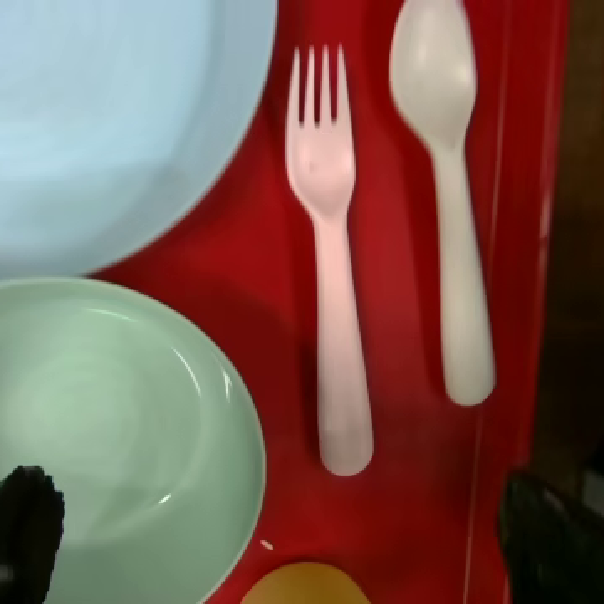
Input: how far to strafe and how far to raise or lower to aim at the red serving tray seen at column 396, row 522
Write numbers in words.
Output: right: five centimetres; down: twelve centimetres
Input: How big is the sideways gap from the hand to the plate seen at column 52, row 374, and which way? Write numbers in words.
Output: left: eight centimetres
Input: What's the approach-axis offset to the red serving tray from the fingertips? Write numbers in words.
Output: ten centimetres
